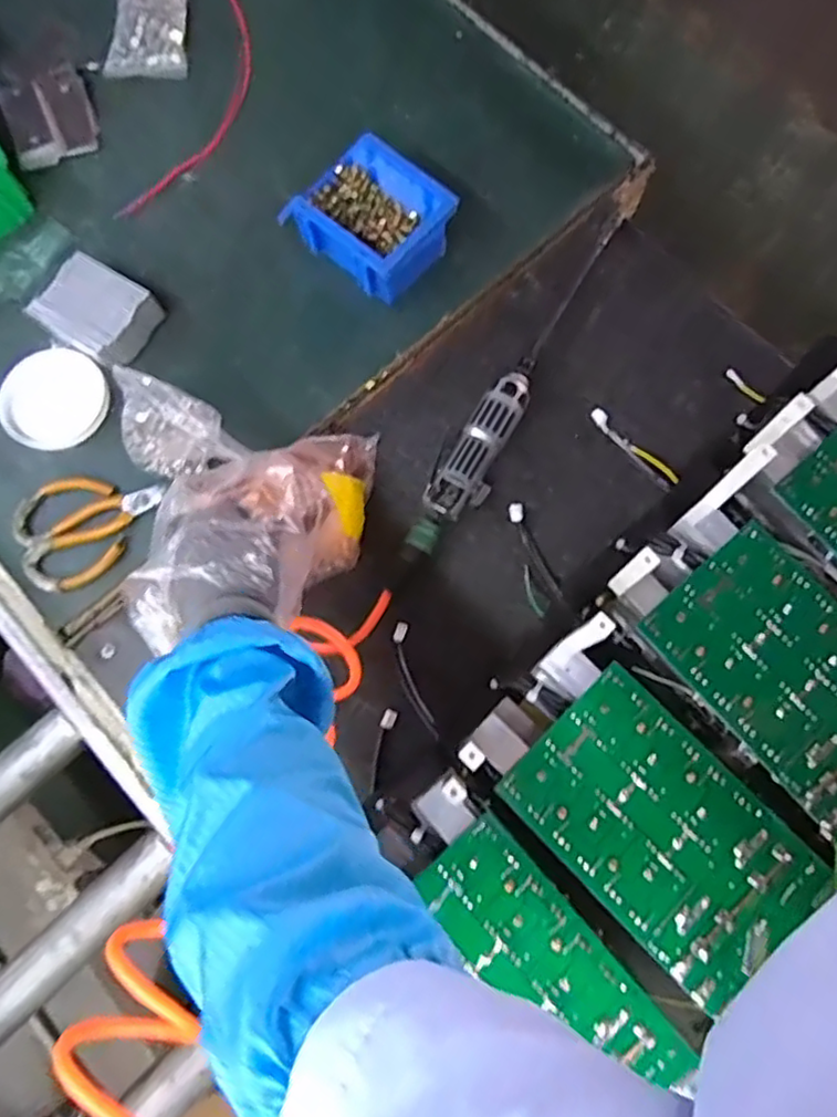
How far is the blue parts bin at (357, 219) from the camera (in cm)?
68.3
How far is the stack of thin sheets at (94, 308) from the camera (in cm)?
67.0
